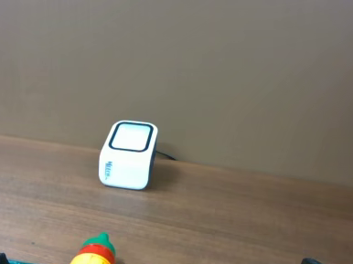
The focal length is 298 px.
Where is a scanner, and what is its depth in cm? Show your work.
Pixel: (129, 156)
Edge pixels: (100, 151), (154, 157)
Size in the image = √((154 − 100)² + (157 − 151)²) = 54 px
True size ≈ 9.4 cm
Distance = focal length × true size ÷ size in the image = 298 × 9.4 ÷ 54 = 51.9 cm
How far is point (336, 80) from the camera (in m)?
0.514
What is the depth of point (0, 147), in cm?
66.4
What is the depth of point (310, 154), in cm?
57.8
